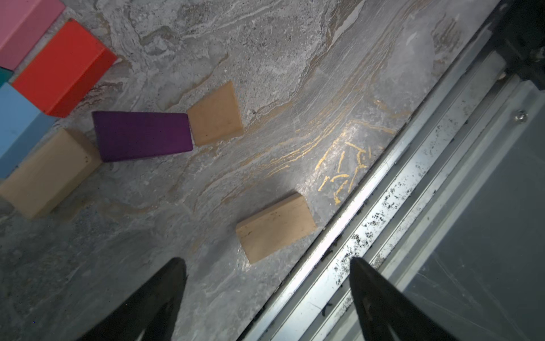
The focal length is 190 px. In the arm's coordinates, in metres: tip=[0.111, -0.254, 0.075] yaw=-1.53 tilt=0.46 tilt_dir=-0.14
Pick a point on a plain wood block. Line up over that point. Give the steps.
Plain wood block: at (276, 226)
Where the gripper would land: (262, 229)
Error right in the picture: about 0.011 m
Error up in the picture: about 0.001 m
Picture right, in the arm's axes = (cos(yaw), sin(yaw)) = (cos(-1.53), sin(-1.53)) = (0.041, -0.999)
Picture up, in the arm's axes = (-sin(yaw), cos(yaw)) = (0.999, 0.041)
Move = error right * picture right + error up * picture up = 0.011 * (0.041, -0.999) + 0.001 * (0.999, 0.041) = (0.001, -0.011) m
New position = tip + move = (0.111, -0.254) + (0.001, -0.011) = (0.112, -0.265) m
Distance to move = sqrt(0.001^2 + (-0.011)^2) = 0.011 m
Lined up before moving (within 0.02 m)? 0.011 < 0.02, so yes
